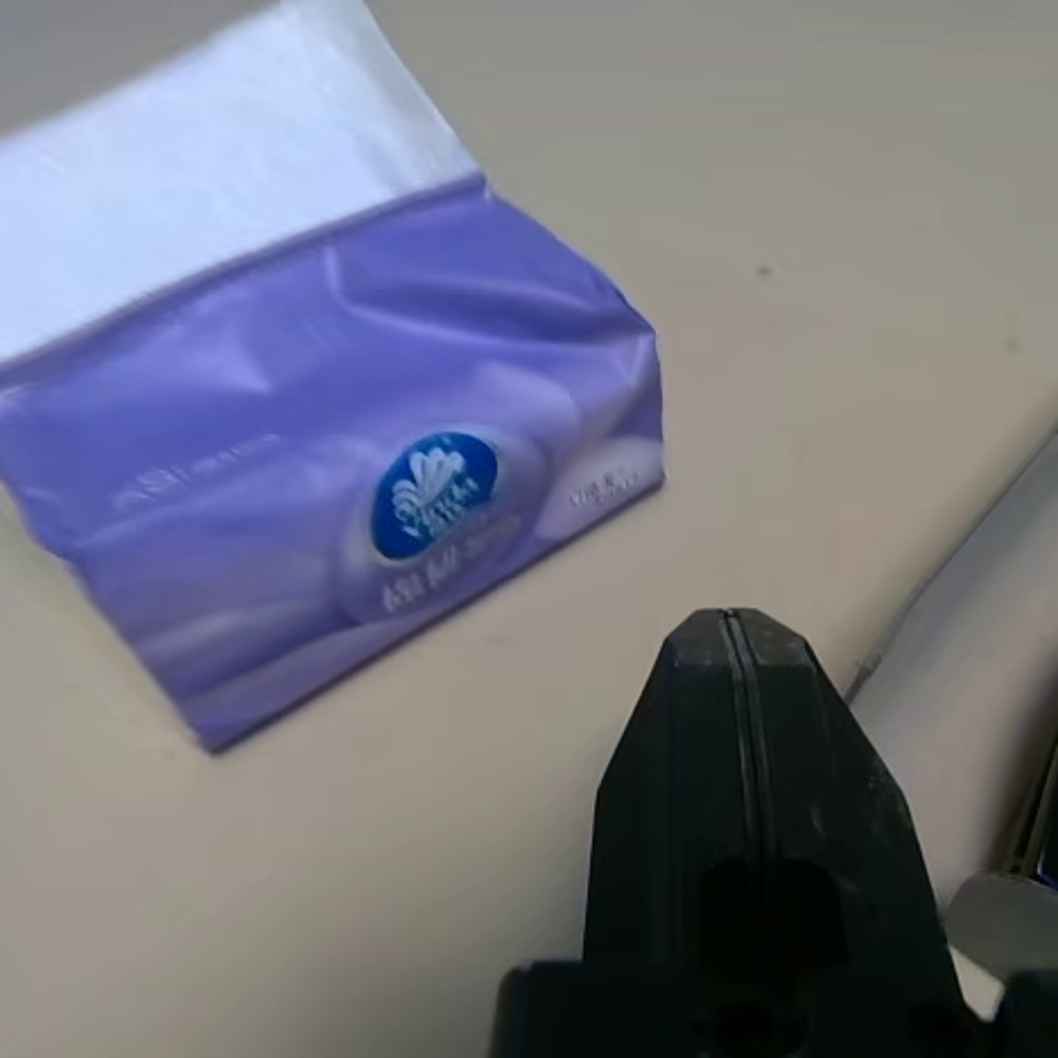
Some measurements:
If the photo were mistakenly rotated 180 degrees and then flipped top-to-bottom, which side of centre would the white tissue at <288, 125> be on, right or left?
right
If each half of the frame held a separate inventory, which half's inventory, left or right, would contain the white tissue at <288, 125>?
left
